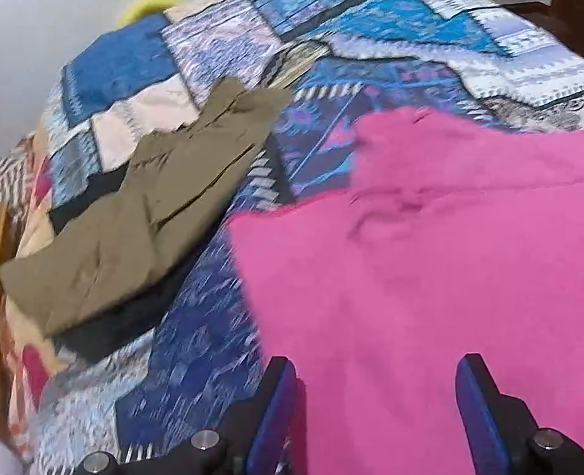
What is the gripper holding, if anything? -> Nothing that can be seen
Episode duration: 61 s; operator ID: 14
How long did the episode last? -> The episode lasted 61 seconds.
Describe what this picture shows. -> A bright pink piece of fabric and a folded olive-brown cloth item lie on a patchwork-patterned cover, with the dark tips of a gripper at the bottom edge.
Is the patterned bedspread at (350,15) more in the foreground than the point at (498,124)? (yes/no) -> No.
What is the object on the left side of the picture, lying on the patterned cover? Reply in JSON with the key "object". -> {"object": "folded olive-brown cloth item"}
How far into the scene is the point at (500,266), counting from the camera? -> 5.1 inches.
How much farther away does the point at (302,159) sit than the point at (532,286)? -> 6.4 inches.
